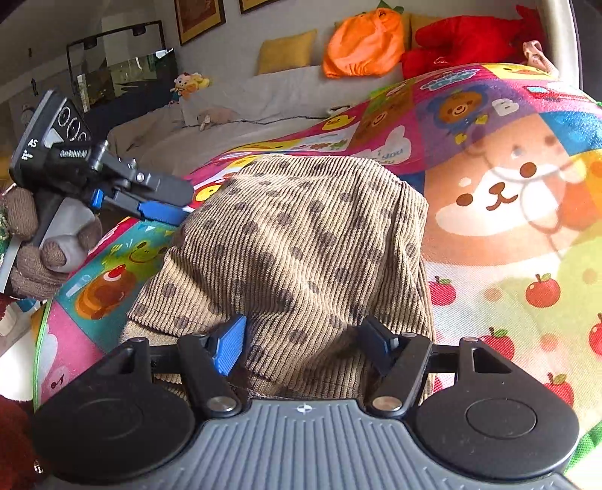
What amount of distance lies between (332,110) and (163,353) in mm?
1154

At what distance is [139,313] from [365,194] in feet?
0.481

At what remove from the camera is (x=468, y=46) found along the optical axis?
556 millimetres

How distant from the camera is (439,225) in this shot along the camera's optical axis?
26.5cm

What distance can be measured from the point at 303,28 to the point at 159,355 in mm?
1682

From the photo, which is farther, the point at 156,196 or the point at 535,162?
the point at 535,162

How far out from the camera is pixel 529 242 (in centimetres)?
18.4

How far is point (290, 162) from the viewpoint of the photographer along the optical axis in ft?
0.709

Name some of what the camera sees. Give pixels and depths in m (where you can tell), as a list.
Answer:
- colourful play mat (507,226): 0.211 m
- orange garment (364,41): 0.909 m
- yellow cushion (286,51): 1.245 m
- glass tank (124,75)
- grey sofa (286,94): 1.256 m
- red plush (466,38)

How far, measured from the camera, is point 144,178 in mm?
151

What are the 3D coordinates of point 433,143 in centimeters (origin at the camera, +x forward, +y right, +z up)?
(37.8, 19.9, 17.4)

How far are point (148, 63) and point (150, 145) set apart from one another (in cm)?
128.5

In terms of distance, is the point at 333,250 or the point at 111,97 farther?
the point at 111,97

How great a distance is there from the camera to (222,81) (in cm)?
171.2

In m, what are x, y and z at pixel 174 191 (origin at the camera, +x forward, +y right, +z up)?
(0.167, -0.085, 0.042)

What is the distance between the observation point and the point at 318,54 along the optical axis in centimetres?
121.6

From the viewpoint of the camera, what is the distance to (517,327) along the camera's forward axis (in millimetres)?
146

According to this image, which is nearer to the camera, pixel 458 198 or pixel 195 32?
pixel 458 198
